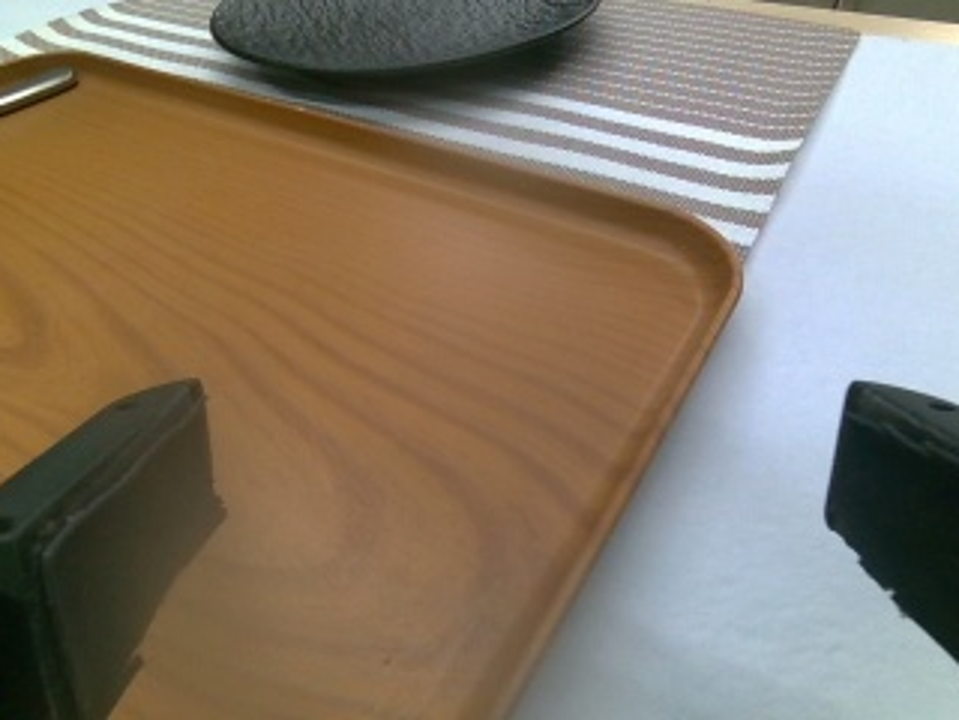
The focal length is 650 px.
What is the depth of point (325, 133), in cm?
26.9
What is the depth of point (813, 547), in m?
0.142
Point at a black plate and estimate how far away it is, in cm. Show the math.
Position in the image: (310, 37)
Edges: (214, 37), (546, 37)
Apparent size = 546 - 214 = 332 px
Actual size ≈ 16.7 cm
Depth = focal length · actual size / apparent size = 650 · 16.7 / 332 = 32.7 cm
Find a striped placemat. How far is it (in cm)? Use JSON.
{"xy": [663, 106], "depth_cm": 28.4}
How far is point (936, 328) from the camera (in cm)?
18.6
